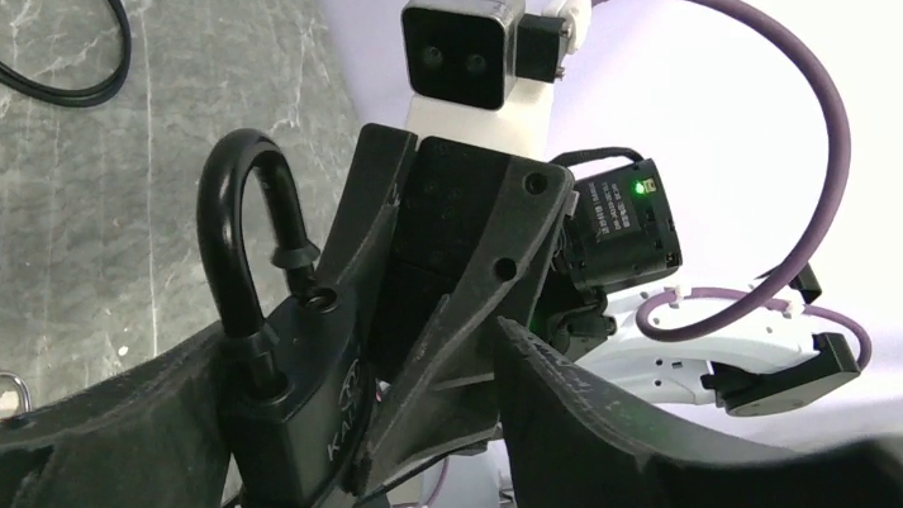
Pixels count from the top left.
Input: Facing the same way as the lens, would the brass padlock at 18,383 be off to your right or left?
Output: left
Input: Would panning the wrist camera slightly right bring the brass padlock at 18,383 nearer the image centre?
Output: no
